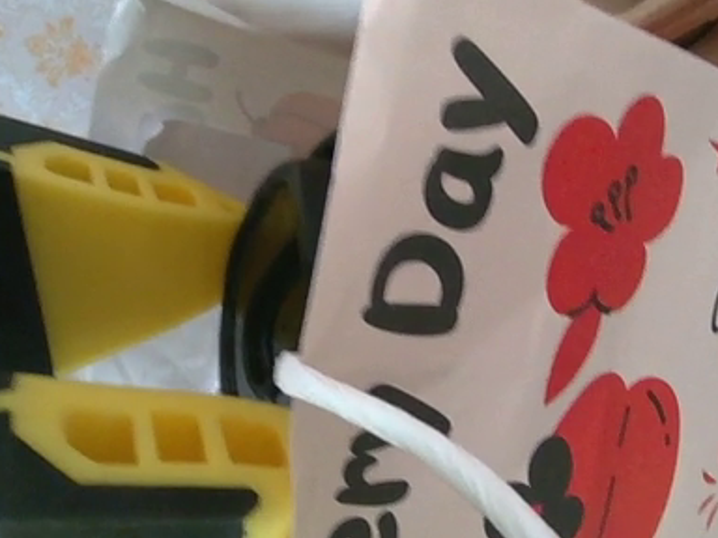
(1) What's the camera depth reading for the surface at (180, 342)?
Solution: 8.2 inches
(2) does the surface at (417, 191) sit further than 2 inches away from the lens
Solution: yes
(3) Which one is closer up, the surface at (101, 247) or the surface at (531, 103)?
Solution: the surface at (531, 103)
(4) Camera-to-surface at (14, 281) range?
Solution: 6.5 inches
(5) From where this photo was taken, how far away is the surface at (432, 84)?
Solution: 4.2 inches
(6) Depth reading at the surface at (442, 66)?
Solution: 4.2 inches
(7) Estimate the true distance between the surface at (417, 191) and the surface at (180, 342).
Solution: 4.7 inches
